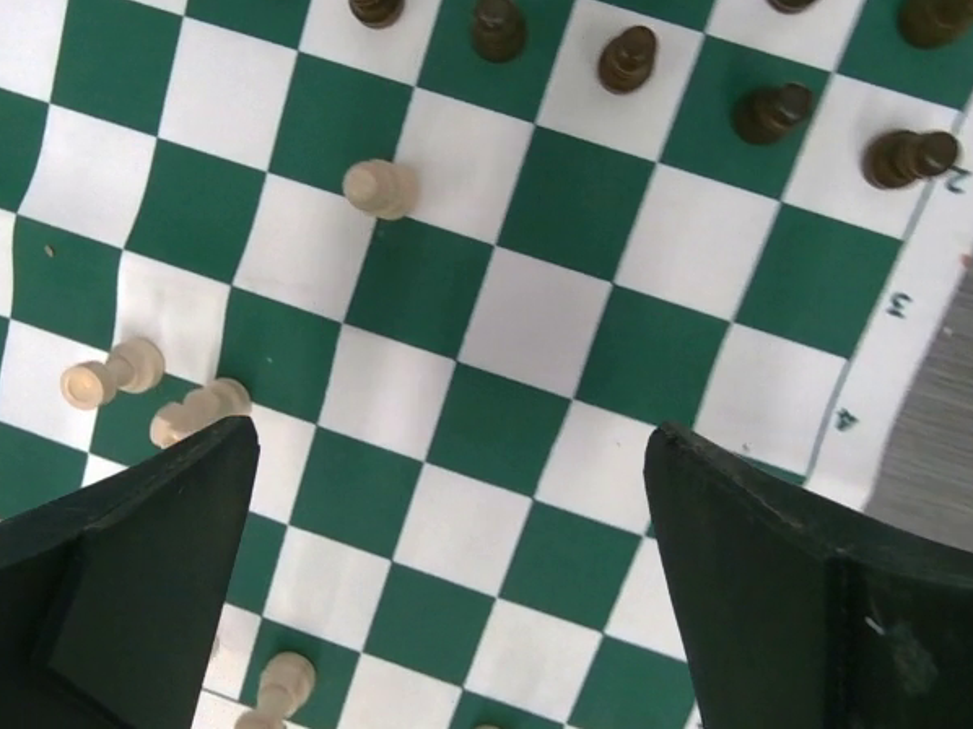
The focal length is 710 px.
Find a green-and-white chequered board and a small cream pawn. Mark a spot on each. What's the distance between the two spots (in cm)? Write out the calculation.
Green-and-white chequered board: at (641, 272), depth ≈ 20.8 cm
Small cream pawn: at (129, 371), depth ≈ 21.8 cm
Offset across the image ≈ 15.9 cm
Depth offset = 21.8 − 20.8 = 1.0 cm
Distance = √(offset across the image² + depth offset²) = √(15.9² + 1.0²) = 15.9 cm
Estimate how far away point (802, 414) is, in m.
0.210
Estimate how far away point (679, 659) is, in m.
0.230
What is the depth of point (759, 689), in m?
0.093
